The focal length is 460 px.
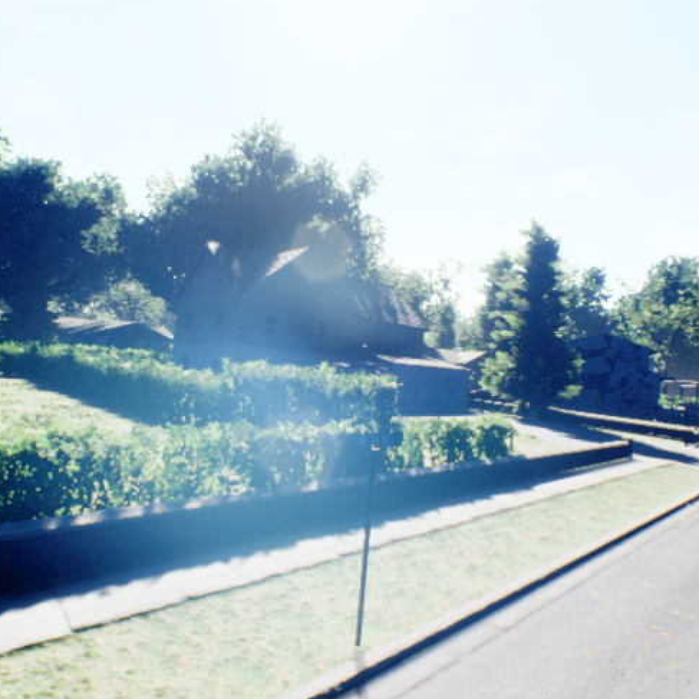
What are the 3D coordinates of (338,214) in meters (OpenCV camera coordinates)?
(-1.48, -15.61, 52.41)

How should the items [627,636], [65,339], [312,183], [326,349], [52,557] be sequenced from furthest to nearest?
[65,339] → [312,183] → [326,349] → [627,636] → [52,557]

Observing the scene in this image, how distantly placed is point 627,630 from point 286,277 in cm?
2882

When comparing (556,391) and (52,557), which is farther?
(556,391)

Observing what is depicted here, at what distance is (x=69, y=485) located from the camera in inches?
257

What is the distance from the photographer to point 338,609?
6.02 meters

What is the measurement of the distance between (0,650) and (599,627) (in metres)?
7.26

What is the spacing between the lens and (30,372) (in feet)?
103

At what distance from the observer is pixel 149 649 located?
474 centimetres

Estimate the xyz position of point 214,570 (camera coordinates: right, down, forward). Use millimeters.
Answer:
(-1974, 3187, 6607)

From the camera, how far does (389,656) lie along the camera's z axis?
5.24 meters

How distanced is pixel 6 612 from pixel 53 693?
1.63m

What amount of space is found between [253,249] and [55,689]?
151ft

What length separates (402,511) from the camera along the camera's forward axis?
34.0 ft

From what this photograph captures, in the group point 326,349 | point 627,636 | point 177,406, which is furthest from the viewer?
point 326,349

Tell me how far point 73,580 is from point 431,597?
483 centimetres

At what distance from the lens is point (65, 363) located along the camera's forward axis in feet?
89.4

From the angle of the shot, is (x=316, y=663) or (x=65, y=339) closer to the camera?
(x=316, y=663)

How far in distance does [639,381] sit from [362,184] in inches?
1500

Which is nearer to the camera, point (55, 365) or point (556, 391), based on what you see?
point (55, 365)

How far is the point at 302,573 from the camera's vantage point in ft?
22.5

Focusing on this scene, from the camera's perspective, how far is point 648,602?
7.69 meters

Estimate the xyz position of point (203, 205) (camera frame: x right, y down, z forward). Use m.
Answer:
(-15.18, -14.86, 45.76)
